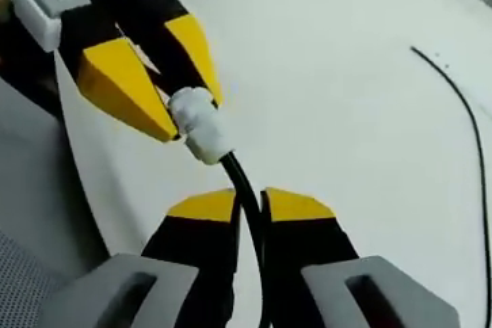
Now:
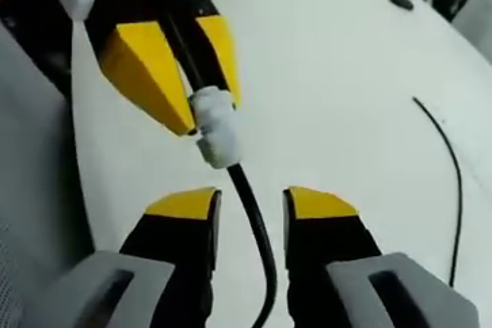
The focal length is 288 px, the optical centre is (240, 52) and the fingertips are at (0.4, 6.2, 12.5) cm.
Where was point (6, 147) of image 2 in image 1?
[7, 179]
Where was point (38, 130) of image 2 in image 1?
[37, 155]
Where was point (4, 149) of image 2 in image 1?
[6, 181]
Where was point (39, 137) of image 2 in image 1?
[40, 161]
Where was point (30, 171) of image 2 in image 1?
[36, 196]
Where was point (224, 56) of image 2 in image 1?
[197, 54]
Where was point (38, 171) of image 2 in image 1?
[44, 194]
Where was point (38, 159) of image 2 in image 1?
[42, 181]
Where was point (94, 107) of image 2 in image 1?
[86, 121]
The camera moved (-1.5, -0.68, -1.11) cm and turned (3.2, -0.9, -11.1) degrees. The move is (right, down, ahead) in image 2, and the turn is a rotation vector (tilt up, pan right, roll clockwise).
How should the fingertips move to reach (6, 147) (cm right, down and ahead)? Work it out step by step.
Match in image 1: (7, 179)
Lens distortion: too large to triangulate
Depth by eye ≈ 19.9 cm
Right of the camera ≈ -22.9 cm
Down from the camera ≈ 9.2 cm
Offset = (right, down, depth) − fingertips = (-22.9, 9.2, 19.9) − (0.4, 6.2, 12.5) = (-23.3, 3.0, 7.4) cm
If I closed now, would that point be between the fingertips? no
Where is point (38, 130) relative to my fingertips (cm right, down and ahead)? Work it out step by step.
Match in image 1: (37, 155)
Lens distortion: too large to triangulate
Depth by eye ≈ 25.4 cm
Right of the camera ≈ -22.5 cm
Down from the camera ≈ 8.8 cm
Offset = (right, down, depth) − fingertips = (-22.5, 8.8, 25.4) − (0.4, 6.2, 12.5) = (-22.9, 2.6, 12.9) cm
If I closed now, would that point be between the fingertips? no
